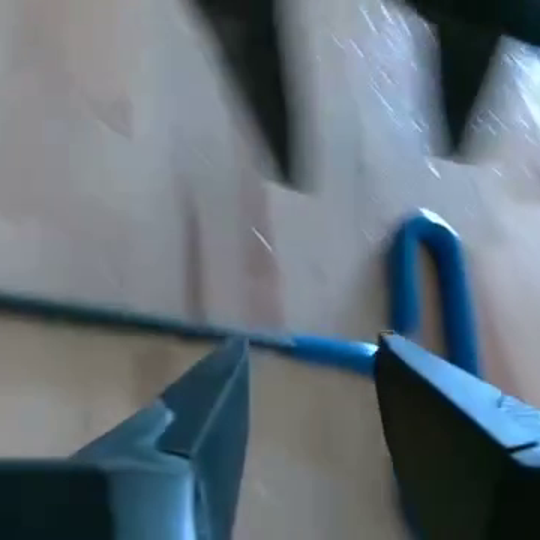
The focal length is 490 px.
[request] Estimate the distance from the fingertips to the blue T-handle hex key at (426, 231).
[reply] Approximately 0.085 meters.
